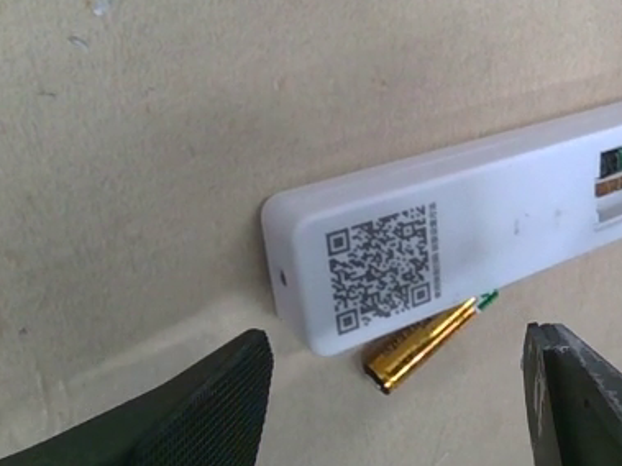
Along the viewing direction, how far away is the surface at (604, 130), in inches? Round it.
7
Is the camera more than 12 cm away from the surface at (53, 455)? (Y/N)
N
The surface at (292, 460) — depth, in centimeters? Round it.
19
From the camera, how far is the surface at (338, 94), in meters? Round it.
0.17
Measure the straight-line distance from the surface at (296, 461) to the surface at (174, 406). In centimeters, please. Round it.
10
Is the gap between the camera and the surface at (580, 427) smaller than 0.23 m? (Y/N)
Y
